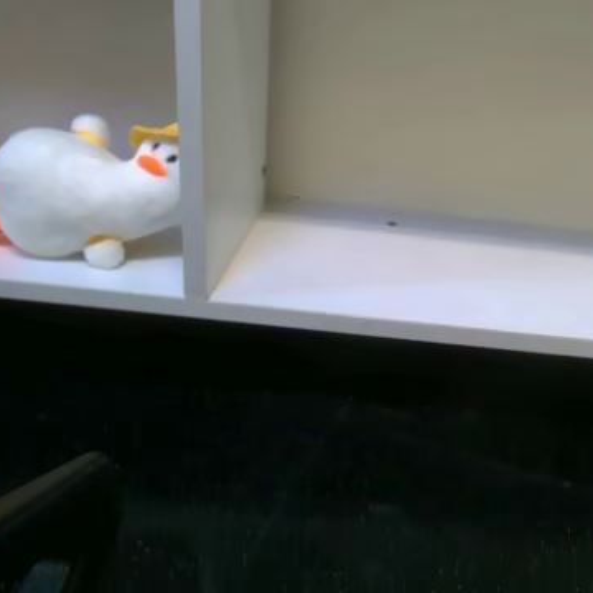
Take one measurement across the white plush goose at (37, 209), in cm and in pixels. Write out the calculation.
Physical span ~ 7.3 cm
Opposite edges: (33, 254), (46, 129)
Span in the image = sqrt((46 - 33)**2 + (254 - 129)**2) = 126 px
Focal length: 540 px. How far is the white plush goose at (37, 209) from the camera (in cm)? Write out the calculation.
Distance = focal length * physical span / span in the image = 540 * 7.3 / 126 = 31.3 cm
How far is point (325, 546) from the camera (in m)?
0.271
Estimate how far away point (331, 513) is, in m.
0.289
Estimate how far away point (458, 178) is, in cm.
47.2
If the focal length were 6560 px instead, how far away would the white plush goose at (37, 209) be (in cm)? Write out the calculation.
Distance = focal length * physical span / span in the image = 6560 * 7.3 / 126 = 380.1 cm
